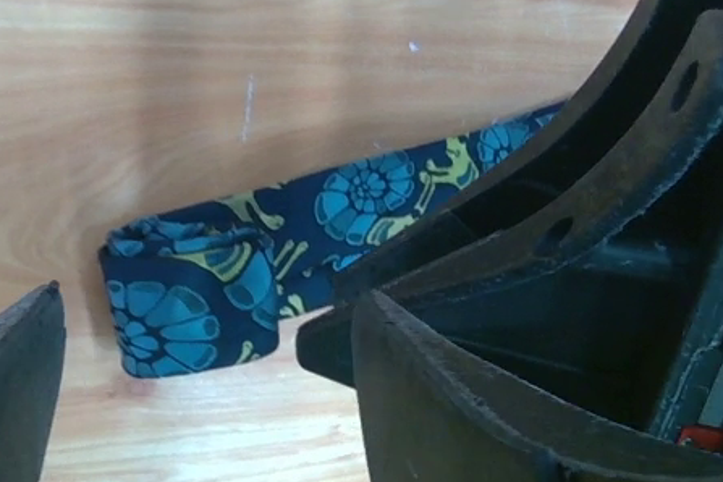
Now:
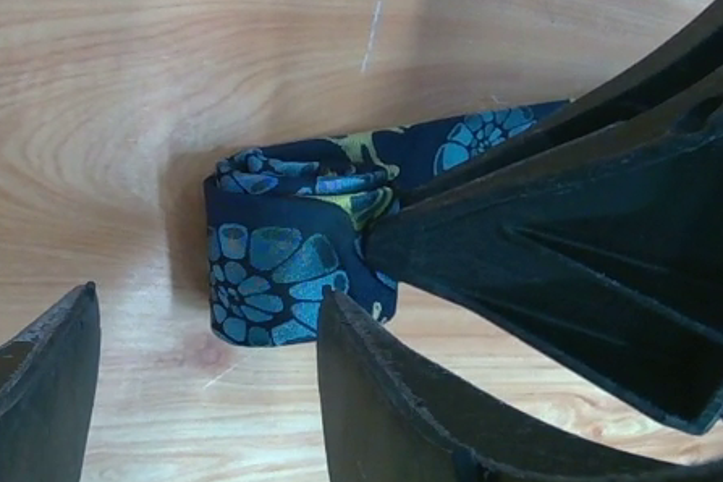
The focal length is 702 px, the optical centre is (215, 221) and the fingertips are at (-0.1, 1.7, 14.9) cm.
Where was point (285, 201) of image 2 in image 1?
[152, 262]
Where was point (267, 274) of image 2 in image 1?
[142, 319]
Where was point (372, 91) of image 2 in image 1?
[254, 156]
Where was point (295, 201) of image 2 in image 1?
[158, 260]
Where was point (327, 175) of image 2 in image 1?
[204, 233]
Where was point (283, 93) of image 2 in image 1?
[173, 167]
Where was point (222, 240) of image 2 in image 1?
[110, 294]
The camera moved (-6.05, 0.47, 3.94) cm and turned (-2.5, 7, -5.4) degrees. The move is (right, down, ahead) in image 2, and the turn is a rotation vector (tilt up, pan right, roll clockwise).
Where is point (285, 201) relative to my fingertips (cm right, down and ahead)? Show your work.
Same point in image 1: (152, 262)
Lens distortion: small
Corrected for the turn = (152, 262) rotated by (2.5, -7, 5.4) degrees = (62, 222)
Disparity in x = 62 - 285 = -223 px
Pixels from centre = 62 - 215 = -153 px
Depth = (focal length * move right - pixels from centre * move ahead) / disparity = (702 * (-6.05) - (-153) * 3.94) / (-223) = (-4247.1 - (-602.82)) / (-223) = -3644.28 / (-223) = 16.3 cm
Right of the camera = (x - centre x) * depth / focal length = (285 - 215) * 16.3 / 702 = 1.6 cm
Down from the camera = (y - centre y) * depth / focal length = (201 - 221) * 16.3 / 702 = -0.5 cm
Offset = (right, down, depth) - fingertips = (1.6, -0.5, 16.3) - (-0.1, 1.7, 14.9) = (1.7, -2.2, 1.4) cm
Would closing now pinch that exact spot? no
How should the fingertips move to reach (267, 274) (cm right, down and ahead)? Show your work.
Same point in image 1: (142, 319)
Lens distortion: small
Corrected for the turn = (142, 319) rotated by (2.5, -7, 5.4) degrees = (47, 278)
Disparity in x = 47 - 267 = -220 px
Pixels from centre = 47 - 215 = -168 px
Depth = (focal length * move right - pixels from centre * move ahead) / disparity = (702 * (-6.05) - (-168) * 3.94) / (-220) = (-4247.1 - (-661.92)) / (-220) = -3585.18 / (-220) = 16.3 cm
Right of the camera = (x - centre x) * depth / focal length = (267 - 215) * 16.3 / 702 = 1.2 cm
Down from the camera = (y - centre y) * depth / focal length = (274 - 221) * 16.3 / 702 = 1.2 cm
Offset = (right, down, depth) - fingertips = (1.2, 1.2, 16.3) - (-0.1, 1.7, 14.9) = (1.3, -0.5, 1.4) cm
Would closing now pinch that exact spot? maybe
